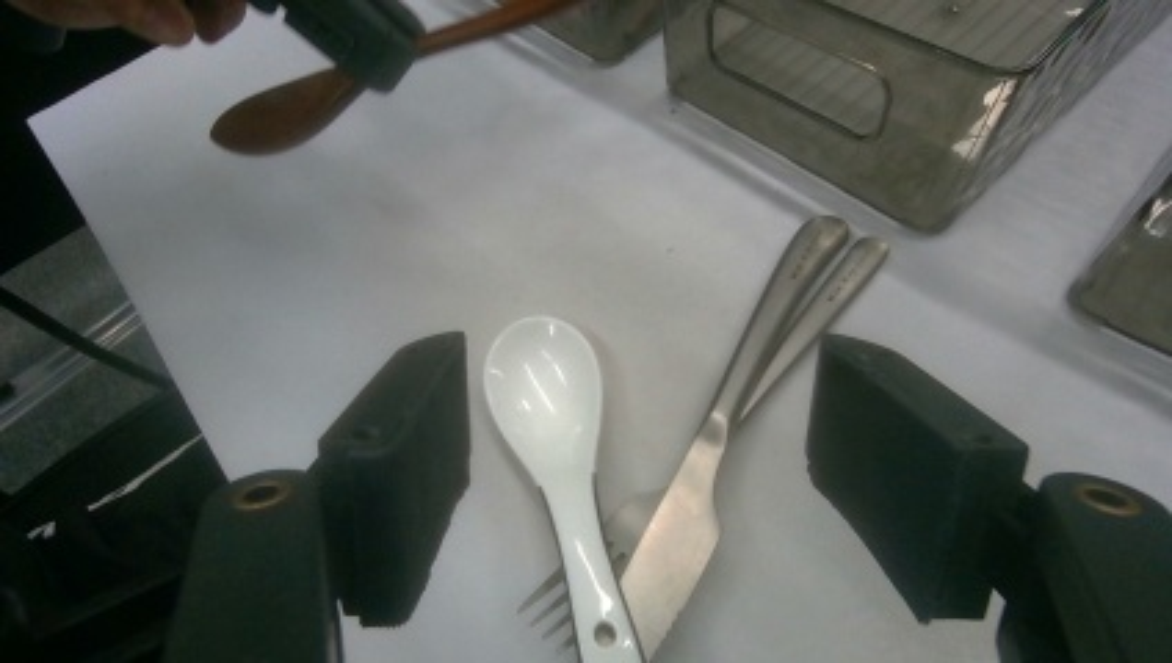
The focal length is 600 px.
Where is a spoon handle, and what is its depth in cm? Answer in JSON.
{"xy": [570, 504], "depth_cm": 18.6}
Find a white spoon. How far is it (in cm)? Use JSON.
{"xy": [543, 379], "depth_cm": 22.2}
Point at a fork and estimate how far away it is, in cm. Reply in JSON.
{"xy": [623, 526], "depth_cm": 19.7}
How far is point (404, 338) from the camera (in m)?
0.256
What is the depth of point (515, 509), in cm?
21.1
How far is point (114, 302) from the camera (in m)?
1.227
